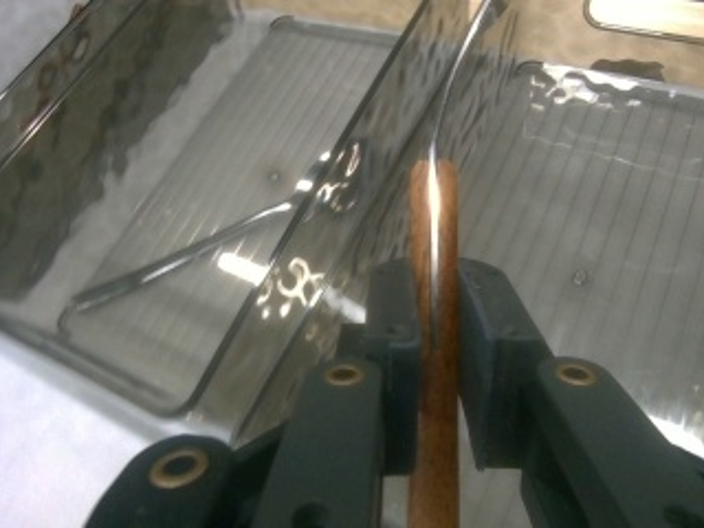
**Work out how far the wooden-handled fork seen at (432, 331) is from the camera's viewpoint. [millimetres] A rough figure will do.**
89 mm from the camera.

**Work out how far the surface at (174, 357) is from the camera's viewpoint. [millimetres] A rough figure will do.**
248 mm from the camera.

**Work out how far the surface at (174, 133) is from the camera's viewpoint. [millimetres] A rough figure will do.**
305 mm from the camera.

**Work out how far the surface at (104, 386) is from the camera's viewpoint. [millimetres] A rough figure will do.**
253 mm from the camera.

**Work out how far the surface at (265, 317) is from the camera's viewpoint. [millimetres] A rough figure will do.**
172 mm from the camera.

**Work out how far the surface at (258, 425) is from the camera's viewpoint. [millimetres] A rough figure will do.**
144 mm from the camera.

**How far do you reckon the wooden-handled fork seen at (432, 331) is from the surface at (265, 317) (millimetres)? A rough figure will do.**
That's roughly 95 mm.

